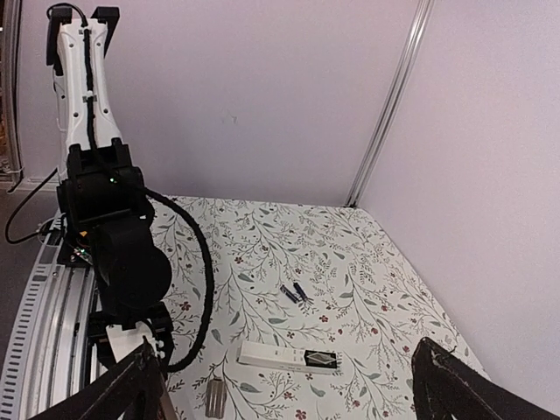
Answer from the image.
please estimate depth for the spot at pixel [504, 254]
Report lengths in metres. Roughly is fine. 0.49 m
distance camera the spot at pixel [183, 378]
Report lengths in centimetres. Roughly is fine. 36 cm
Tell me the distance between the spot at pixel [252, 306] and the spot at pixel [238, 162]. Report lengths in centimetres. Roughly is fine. 42 cm
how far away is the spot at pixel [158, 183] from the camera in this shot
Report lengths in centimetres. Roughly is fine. 76 cm
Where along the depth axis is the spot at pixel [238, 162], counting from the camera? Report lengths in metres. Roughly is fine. 0.80 m
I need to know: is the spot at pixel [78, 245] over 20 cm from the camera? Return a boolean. true
